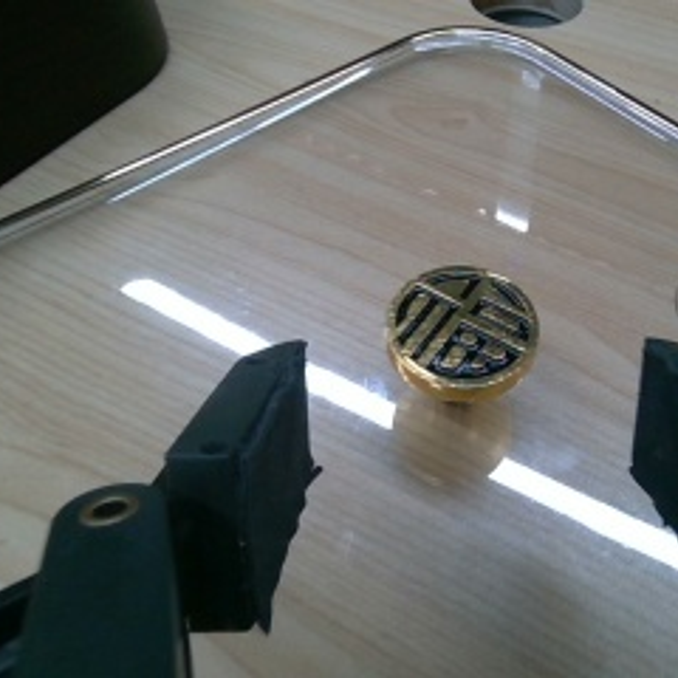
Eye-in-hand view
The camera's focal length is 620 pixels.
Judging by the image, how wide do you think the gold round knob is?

3.2cm

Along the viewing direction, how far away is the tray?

16.0cm

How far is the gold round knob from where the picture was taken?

13.3cm

